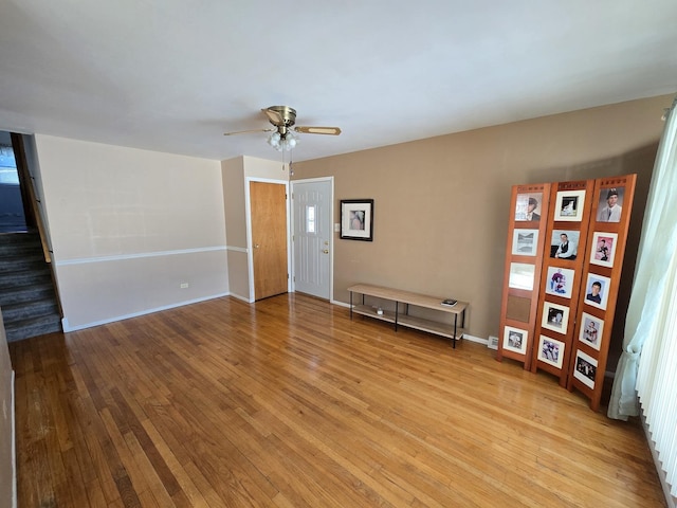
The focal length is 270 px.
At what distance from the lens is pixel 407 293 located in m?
3.67

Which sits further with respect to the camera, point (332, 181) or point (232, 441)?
point (332, 181)

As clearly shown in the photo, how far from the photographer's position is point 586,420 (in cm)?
204

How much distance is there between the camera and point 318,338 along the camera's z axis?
3.38 m

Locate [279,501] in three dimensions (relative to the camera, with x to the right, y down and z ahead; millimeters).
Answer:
(-322, 1353, 1469)

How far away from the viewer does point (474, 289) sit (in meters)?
3.20

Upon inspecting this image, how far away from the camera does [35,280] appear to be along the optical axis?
3920mm

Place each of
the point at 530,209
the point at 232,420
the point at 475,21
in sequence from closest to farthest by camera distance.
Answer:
the point at 475,21, the point at 232,420, the point at 530,209

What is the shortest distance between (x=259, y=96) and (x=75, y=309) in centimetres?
377

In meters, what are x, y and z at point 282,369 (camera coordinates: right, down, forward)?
(-0.56, 1.16, 2.70)

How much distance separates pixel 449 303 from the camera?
321cm

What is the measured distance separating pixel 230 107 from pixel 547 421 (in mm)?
3633

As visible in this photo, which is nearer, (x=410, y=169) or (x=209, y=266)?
(x=410, y=169)

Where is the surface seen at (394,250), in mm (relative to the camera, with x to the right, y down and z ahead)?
(797, -53, 3850)

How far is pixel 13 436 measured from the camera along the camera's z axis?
1826 mm

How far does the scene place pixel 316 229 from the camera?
4785mm

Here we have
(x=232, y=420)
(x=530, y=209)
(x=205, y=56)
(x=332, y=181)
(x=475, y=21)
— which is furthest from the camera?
(x=332, y=181)

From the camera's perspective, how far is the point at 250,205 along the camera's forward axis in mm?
4535

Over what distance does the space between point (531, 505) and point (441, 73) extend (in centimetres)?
263

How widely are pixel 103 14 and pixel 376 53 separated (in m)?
1.39

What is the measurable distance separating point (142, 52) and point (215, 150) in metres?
2.54

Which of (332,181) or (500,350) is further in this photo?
(332,181)

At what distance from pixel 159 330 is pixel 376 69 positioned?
393 centimetres
